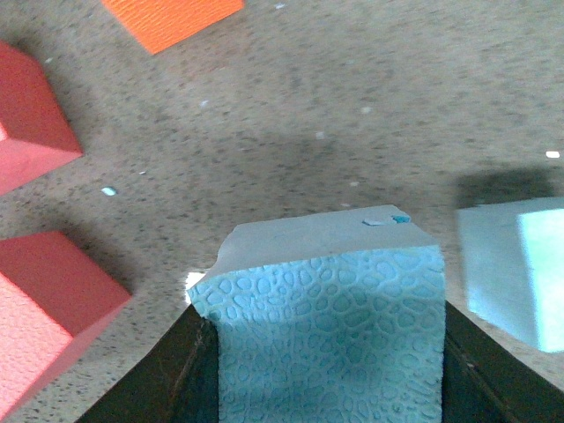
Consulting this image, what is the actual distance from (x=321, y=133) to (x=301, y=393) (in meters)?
0.151

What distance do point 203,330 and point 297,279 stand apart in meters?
0.022

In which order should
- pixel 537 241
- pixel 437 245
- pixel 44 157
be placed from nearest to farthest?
pixel 437 245 < pixel 537 241 < pixel 44 157

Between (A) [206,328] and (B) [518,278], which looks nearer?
(A) [206,328]

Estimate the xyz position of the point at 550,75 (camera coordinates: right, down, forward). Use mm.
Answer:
(155, -82, 201)

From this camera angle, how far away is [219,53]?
19.8cm

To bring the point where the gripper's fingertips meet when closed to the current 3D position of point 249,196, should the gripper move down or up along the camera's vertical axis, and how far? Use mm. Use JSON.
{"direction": "up", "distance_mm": 30}

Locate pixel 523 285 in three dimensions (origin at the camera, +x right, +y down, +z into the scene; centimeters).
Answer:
(10.4, 3.0, 15.0)

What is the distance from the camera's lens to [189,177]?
0.654ft

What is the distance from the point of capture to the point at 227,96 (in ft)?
0.651

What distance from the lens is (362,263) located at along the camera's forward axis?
7.3 centimetres

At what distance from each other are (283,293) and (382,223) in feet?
0.111

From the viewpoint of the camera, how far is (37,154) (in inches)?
6.68

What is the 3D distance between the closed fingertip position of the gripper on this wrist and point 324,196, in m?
0.105

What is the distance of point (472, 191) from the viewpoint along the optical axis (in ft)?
0.663

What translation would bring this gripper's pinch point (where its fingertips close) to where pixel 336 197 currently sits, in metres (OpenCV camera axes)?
(0.021, -0.029, 0.100)

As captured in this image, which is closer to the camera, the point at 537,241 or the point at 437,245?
the point at 437,245

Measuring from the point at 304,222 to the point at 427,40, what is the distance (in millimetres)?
160

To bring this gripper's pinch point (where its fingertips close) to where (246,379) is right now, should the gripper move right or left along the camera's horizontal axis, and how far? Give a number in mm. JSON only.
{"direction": "left", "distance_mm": 18}

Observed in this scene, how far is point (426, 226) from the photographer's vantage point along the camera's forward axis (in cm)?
20.3

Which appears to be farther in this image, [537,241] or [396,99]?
[396,99]

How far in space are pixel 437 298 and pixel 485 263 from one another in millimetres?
128

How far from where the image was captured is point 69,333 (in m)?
0.145

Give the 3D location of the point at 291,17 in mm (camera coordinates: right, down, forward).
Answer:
(6, -113, 198)

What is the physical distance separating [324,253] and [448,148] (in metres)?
0.160

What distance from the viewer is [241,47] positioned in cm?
19.8

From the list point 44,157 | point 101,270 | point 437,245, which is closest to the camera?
point 437,245
